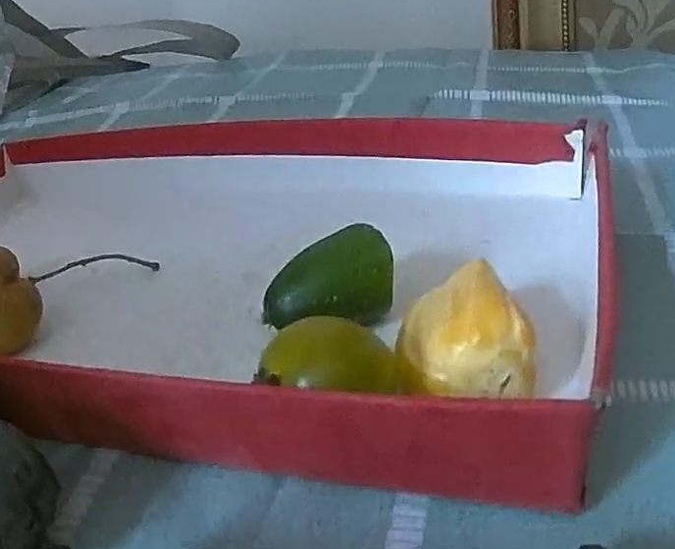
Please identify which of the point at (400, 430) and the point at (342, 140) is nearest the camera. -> The point at (400, 430)
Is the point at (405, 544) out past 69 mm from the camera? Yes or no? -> Yes
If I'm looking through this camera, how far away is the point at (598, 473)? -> Roughly 177 mm
